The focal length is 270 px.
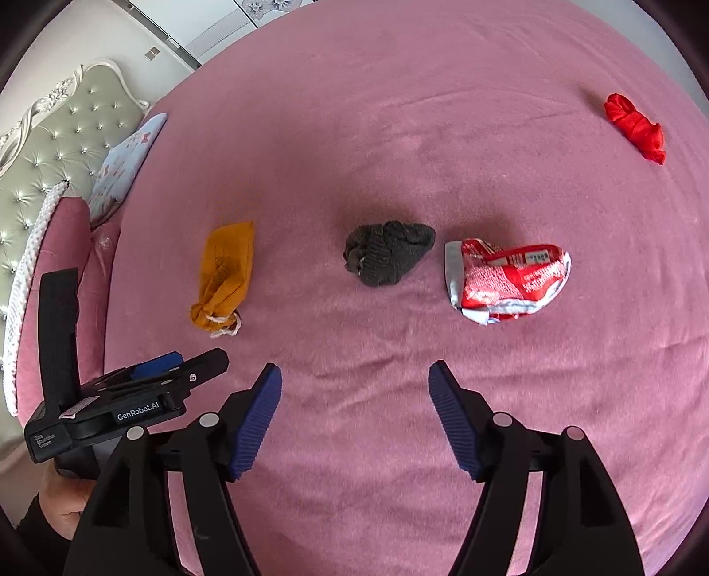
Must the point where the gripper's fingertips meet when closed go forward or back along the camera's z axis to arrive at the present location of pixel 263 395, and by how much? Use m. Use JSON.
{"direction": "back", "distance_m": 0.035}

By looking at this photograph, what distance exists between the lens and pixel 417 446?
0.189m

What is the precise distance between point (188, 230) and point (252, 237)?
0.226 m

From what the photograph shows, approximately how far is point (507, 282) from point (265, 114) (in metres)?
0.466

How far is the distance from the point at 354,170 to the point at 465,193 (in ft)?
0.403

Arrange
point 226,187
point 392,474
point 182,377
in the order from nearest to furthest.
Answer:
1. point 182,377
2. point 392,474
3. point 226,187

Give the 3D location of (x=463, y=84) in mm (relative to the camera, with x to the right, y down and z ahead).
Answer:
(143, -275, 249)

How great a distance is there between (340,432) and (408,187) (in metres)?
0.234

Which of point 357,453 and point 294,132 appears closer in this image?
point 357,453

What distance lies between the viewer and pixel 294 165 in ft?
1.038

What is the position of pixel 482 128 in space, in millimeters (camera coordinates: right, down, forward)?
(139, -182, 227)

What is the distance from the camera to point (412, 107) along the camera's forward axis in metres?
0.268

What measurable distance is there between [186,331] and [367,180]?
0.312 metres

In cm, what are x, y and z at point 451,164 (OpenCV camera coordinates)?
(9.7, -13.1, 23.2)

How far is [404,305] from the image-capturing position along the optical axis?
22.1 cm

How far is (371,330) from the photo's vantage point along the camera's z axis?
0.228 meters

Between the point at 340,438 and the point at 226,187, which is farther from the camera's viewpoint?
the point at 226,187

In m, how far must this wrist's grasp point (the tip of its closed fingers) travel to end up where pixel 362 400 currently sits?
0.100

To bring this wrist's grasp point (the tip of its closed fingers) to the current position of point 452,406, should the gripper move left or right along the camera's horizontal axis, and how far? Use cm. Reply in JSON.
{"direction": "right", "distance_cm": 3.5}

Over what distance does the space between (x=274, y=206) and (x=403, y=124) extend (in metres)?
0.184

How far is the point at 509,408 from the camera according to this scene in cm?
16.8

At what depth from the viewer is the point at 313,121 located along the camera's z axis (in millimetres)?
328

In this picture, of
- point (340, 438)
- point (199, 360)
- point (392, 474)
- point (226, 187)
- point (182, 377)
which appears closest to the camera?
point (182, 377)

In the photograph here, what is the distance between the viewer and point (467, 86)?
0.808 feet

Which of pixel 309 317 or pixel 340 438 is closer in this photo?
pixel 340 438

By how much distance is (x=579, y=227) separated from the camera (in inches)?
6.74

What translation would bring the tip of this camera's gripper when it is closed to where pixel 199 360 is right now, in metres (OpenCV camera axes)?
(-0.101, 0.005, 0.024)
